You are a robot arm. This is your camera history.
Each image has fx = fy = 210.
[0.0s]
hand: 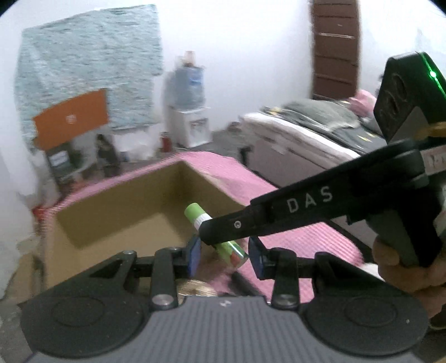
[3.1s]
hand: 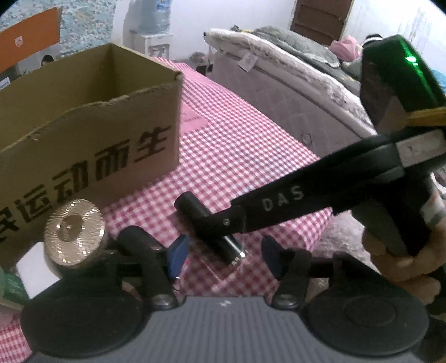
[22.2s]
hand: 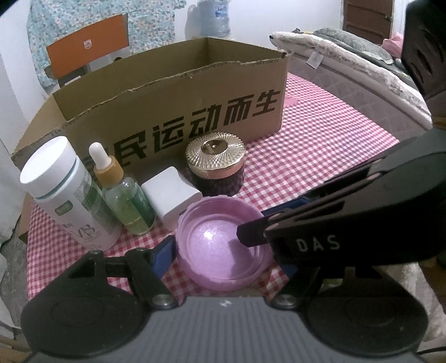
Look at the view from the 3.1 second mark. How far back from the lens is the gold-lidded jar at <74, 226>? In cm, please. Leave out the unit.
11.4
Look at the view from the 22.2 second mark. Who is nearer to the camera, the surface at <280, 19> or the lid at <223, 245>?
lid at <223, 245>
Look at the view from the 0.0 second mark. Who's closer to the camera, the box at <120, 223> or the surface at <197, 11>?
box at <120, 223>
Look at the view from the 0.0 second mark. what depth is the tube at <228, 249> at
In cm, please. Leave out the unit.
14.4
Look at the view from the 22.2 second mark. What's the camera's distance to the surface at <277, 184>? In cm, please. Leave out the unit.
21.7
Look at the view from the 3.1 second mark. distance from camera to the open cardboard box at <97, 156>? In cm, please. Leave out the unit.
12.9
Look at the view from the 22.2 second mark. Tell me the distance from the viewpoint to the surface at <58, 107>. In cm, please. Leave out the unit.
25.4
